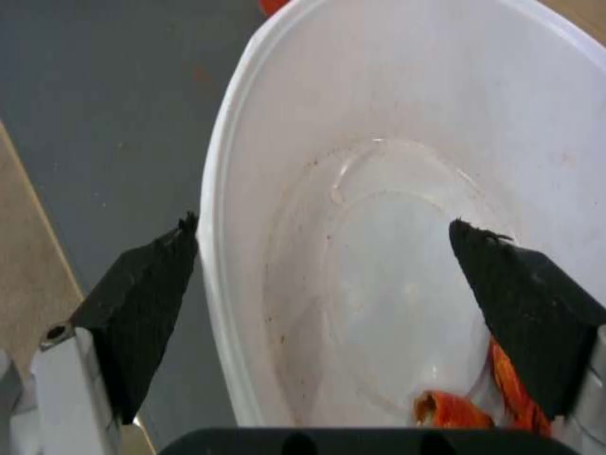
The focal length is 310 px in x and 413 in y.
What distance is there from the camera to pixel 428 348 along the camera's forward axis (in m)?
0.19

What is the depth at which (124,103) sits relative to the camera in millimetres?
227

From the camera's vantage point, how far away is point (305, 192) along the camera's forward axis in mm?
220

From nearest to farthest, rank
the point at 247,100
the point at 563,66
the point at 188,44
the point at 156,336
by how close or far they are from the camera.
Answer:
the point at 156,336 < the point at 247,100 < the point at 563,66 < the point at 188,44

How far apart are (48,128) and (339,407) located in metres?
0.24

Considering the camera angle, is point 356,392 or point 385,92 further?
point 385,92

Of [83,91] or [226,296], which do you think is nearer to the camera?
[226,296]

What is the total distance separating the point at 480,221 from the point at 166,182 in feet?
0.74

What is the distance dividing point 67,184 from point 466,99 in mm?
268

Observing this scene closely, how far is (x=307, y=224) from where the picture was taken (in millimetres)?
212

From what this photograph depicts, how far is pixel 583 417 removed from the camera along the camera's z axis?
0.07 m

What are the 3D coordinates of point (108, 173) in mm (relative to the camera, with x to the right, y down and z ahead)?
(-132, -27, 207)

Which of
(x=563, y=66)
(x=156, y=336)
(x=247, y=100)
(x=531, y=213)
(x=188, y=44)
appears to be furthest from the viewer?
(x=188, y=44)

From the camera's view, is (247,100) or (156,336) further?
(247,100)

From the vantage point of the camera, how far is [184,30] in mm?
258

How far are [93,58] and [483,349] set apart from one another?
0.32 metres

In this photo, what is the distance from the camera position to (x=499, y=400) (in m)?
0.18

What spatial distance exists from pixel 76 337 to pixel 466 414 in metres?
0.17

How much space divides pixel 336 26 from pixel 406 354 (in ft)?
0.50

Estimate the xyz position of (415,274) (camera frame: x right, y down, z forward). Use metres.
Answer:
(0.077, 0.025, 0.210)

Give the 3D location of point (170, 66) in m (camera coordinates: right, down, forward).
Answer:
(-0.105, -0.095, 0.243)

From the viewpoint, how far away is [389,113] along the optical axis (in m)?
0.23

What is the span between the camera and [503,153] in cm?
20.9
